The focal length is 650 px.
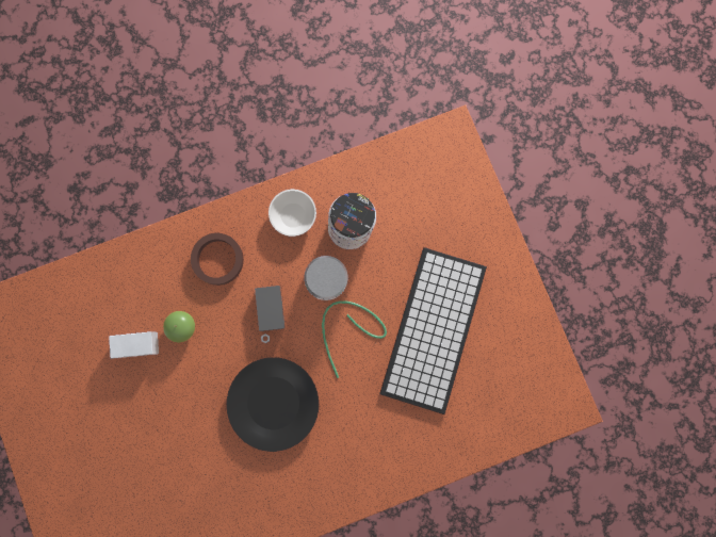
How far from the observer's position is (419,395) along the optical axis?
126.2cm

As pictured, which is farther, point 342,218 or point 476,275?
point 476,275

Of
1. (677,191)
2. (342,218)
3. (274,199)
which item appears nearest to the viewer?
(342,218)

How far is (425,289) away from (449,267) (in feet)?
0.206

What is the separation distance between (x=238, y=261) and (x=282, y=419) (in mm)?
318

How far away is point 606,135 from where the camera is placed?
2.255m

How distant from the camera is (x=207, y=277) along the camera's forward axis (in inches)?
49.62

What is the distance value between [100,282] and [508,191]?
55.64 inches

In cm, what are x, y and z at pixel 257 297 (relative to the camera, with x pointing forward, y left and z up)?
(125.1, 19.4, -5.7)

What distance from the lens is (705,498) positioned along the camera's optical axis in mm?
2126

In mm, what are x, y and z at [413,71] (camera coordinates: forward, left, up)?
(2248, -191, 672)

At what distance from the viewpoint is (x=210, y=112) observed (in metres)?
2.193

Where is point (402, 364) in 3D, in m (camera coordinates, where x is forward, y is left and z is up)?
(1.267, -0.085, -0.186)

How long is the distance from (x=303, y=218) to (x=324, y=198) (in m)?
0.060

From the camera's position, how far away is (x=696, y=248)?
2223mm

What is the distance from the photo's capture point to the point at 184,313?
1.234 metres

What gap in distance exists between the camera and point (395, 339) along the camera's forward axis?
1.286m

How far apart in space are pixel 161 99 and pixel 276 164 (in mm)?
455

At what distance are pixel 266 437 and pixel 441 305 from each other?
0.423 m

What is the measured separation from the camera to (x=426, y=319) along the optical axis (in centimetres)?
128.4

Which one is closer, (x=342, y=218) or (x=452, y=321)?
(x=342, y=218)

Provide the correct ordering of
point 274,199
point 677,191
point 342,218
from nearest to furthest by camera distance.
point 342,218
point 274,199
point 677,191
